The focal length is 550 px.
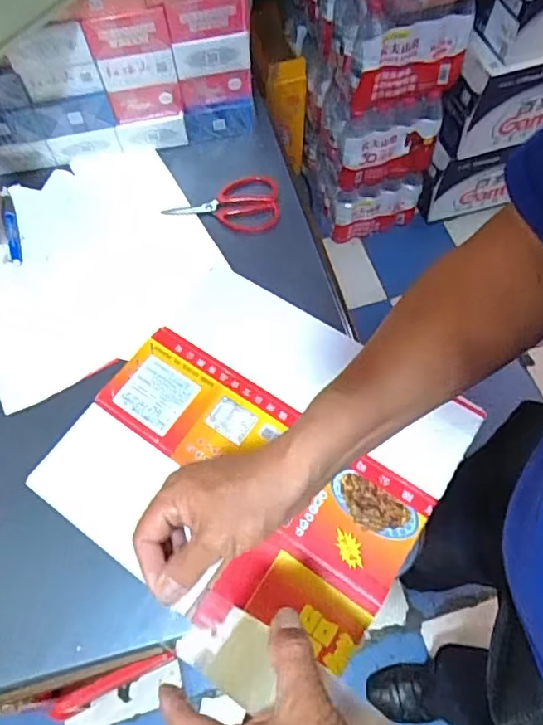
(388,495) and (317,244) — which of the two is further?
(317,244)

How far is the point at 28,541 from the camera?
1.720 ft

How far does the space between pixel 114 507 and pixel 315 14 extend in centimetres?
122.0

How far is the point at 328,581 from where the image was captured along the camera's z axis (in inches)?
19.75

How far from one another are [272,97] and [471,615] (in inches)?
51.71

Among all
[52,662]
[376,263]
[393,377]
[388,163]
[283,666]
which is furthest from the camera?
[376,263]

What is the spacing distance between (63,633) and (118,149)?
574 mm

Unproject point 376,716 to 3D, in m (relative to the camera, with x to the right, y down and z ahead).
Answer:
(0.199, 0.671, 1.090)

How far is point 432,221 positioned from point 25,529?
4.344 feet

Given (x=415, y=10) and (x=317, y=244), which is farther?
(x=415, y=10)

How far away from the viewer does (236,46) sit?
0.646 meters

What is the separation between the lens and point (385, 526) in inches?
20.45

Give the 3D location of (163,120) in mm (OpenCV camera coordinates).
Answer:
(-141, -318, 706)

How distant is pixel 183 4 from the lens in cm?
58.7

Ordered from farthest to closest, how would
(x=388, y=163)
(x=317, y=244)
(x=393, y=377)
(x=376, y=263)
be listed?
(x=376, y=263) → (x=388, y=163) → (x=317, y=244) → (x=393, y=377)

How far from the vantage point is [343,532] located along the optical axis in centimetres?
51.7

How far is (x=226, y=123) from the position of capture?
72.7cm

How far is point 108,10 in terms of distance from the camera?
572mm

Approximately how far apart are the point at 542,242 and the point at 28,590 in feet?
1.659

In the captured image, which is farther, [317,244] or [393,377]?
[317,244]

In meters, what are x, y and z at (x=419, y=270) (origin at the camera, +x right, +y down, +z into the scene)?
(0.429, -0.271, 1.607)

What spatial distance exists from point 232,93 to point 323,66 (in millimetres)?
720

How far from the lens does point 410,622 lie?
117.6 centimetres
